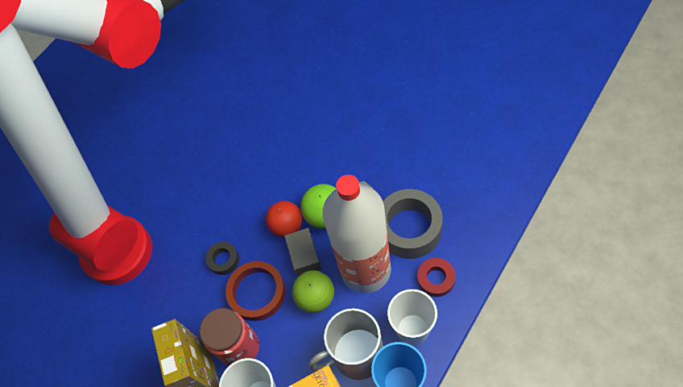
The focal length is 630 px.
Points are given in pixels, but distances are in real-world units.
The Euclidean distance from the point at column 209, row 321 to the point at column 391, row 318 measures 0.279 m.
In camera coordinates, the jar at column 228, row 336 has a depth of 0.946 m.
As for the point at column 403, row 205 and the point at column 209, row 321, the farther away is the point at column 403, row 205.
The box at column 302, row 251 sits 1.086 m from the camera.
The camera is separated from the point at column 93, row 250 by 1.015 m.
Comparing how far the point at column 11, row 170 and the point at column 391, row 318 are from the camera, the nearer is the point at column 391, row 318.
In this image, the depth of the point at column 479, row 55 is roughly 1.282 m.
